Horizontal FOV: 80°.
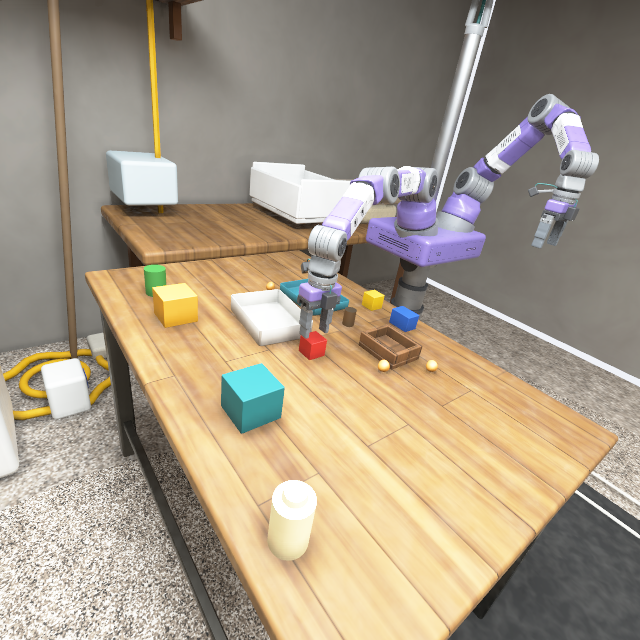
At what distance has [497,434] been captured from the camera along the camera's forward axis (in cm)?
81.8

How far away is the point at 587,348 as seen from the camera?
9.767 feet

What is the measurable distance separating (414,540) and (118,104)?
2.196 m

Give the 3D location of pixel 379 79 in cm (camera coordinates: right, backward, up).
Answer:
(42.1, -269.7, 170.1)

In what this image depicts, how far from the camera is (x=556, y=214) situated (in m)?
1.085

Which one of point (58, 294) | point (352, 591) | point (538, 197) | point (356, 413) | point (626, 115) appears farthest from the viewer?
point (538, 197)

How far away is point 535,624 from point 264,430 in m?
1.205

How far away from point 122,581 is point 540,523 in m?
1.215

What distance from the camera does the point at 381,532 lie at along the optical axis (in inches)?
23.02

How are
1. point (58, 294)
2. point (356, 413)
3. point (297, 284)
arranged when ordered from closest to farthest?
point (356, 413) → point (297, 284) → point (58, 294)

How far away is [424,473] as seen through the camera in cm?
69.7

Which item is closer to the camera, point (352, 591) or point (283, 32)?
point (352, 591)

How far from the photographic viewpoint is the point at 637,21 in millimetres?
2406

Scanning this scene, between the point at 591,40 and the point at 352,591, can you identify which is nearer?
the point at 352,591

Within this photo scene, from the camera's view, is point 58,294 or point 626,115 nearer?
point 58,294

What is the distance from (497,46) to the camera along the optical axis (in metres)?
3.070

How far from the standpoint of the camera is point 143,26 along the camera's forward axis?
1.783 metres

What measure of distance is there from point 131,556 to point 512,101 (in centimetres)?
378.8

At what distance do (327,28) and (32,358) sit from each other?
251.8 centimetres

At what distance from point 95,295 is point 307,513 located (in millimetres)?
954

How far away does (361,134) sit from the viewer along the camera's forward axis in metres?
2.818

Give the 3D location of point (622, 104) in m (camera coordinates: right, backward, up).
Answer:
(2.013, -2.538, 1.434)

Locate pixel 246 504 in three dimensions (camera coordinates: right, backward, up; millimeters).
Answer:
(-115, -594, -287)
